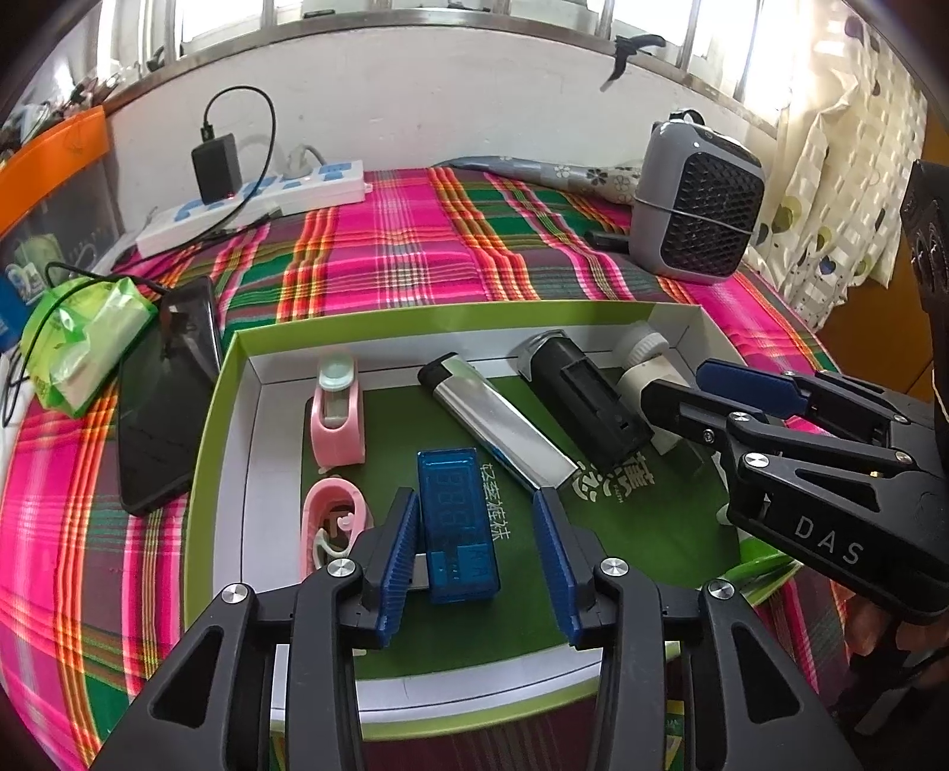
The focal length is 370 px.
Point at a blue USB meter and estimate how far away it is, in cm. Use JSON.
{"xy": [459, 547], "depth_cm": 10.7}
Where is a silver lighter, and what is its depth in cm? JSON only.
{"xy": [449, 378], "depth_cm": 15.3}
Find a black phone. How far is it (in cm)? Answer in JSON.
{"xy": [169, 370], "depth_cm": 14.7}
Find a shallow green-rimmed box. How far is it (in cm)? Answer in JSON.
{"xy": [459, 668], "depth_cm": 9.5}
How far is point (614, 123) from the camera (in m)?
0.362
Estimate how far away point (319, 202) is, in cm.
28.1
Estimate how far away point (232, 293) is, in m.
0.197
